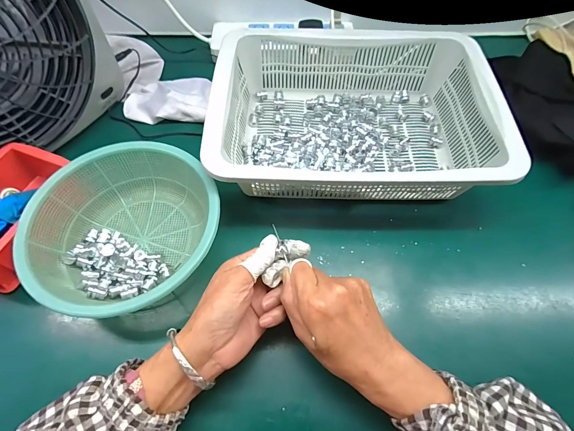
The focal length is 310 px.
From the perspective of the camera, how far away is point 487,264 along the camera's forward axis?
35.1 centimetres

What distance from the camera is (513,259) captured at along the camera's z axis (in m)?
0.355

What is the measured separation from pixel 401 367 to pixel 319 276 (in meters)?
0.093

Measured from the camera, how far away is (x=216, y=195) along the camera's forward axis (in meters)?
0.322

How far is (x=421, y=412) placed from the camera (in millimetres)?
227

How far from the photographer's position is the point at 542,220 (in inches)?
15.12

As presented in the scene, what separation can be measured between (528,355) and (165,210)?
41.7 centimetres

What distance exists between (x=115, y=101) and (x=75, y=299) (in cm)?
31.6

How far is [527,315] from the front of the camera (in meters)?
0.323

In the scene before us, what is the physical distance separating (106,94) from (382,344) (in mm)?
480

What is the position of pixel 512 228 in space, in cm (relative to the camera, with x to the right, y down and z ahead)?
(27.2, 1.6, 37.6)

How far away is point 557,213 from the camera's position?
389 mm

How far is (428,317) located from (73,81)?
0.517 m

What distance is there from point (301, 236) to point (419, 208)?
0.502ft

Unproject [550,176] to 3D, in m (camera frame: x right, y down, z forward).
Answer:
(0.349, -0.052, 0.412)

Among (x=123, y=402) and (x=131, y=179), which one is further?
(x=131, y=179)

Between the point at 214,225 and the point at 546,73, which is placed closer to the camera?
the point at 214,225

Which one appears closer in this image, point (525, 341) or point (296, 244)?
point (296, 244)

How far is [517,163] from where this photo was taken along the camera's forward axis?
0.306m

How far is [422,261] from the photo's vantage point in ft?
1.155

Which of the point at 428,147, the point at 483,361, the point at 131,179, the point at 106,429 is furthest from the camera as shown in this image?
the point at 428,147

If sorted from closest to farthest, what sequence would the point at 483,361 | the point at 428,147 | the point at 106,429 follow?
1. the point at 106,429
2. the point at 483,361
3. the point at 428,147

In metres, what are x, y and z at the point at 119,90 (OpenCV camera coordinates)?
(-0.253, -0.189, 0.469)
